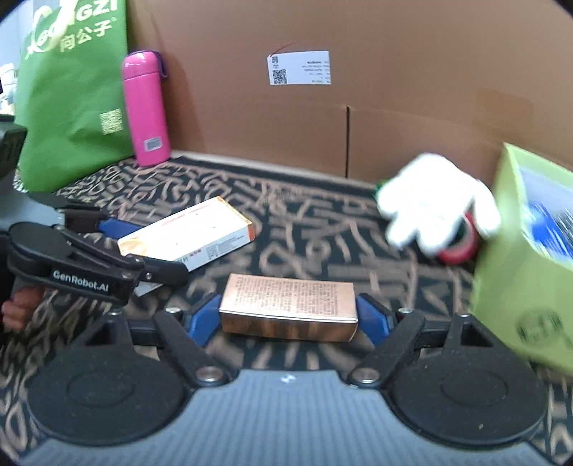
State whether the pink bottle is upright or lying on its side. upright
Would a ruler show the copper-coloured box at (286, 305) as wider than 67mm? Reply YES or NO. NO
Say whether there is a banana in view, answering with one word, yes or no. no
What is the real-world size of the copper-coloured box at (286, 305) at its longest, in mm? 69mm
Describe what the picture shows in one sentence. A black gripper holds a small brown box above a dark patterned cloth, with another gripper holding a box at the left and a pink bottle, a green bag, a soft white item and a green container around them.
